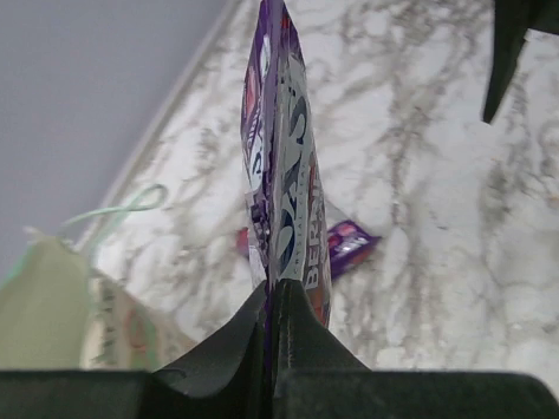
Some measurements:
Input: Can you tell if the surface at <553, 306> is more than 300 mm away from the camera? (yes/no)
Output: Yes.
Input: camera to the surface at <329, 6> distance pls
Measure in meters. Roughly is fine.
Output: 0.78
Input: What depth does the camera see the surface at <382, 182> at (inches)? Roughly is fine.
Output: 23
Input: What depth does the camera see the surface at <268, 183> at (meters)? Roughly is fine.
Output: 0.12
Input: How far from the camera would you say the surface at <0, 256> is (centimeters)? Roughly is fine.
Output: 60
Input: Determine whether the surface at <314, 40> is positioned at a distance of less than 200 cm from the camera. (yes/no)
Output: Yes.
